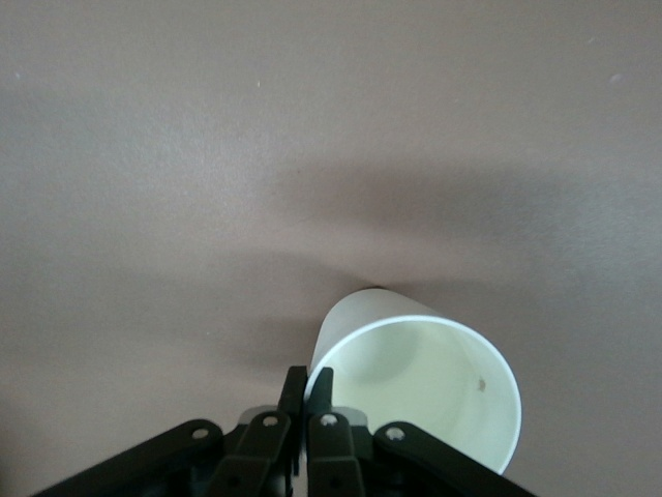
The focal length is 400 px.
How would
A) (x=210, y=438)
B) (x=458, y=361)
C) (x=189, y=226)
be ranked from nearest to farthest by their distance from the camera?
(x=210, y=438) → (x=458, y=361) → (x=189, y=226)

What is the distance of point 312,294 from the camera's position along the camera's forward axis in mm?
218

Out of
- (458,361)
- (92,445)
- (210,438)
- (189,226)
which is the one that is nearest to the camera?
(210,438)

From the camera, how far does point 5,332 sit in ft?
0.737

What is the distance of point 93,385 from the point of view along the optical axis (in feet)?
0.752

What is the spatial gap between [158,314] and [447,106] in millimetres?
189

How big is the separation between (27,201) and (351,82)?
7.17 inches

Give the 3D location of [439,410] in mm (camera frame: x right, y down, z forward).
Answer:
(49, 74, 188)

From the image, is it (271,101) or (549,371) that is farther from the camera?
(549,371)

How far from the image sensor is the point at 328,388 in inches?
5.65

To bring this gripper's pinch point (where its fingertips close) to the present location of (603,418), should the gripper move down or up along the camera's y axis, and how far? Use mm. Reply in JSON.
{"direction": "down", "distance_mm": 33}

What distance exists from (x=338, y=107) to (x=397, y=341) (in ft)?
0.414

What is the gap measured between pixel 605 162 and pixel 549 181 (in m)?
0.030

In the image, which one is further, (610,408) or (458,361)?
(610,408)

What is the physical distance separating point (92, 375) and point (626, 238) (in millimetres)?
304

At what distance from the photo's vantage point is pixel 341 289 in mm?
217

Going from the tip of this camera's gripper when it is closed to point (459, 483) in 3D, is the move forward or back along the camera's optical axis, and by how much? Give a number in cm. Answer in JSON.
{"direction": "back", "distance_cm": 7.3}

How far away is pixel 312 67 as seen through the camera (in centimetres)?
19.9

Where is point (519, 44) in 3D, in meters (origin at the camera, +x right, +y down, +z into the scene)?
(0.091, -0.103, 0.195)

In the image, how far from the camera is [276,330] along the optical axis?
222 millimetres

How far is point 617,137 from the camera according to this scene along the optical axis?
0.202m

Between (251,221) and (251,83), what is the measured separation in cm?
6.9

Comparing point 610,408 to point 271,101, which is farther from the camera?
point 610,408

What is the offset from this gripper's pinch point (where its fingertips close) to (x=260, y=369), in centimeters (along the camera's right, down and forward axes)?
(-3.1, 0.3, 6.1)

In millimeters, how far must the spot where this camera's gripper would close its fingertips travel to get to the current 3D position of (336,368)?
57

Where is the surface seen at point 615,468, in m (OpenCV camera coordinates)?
(0.164, 0.126, 0.232)

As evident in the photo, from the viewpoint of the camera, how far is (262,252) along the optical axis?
0.215m
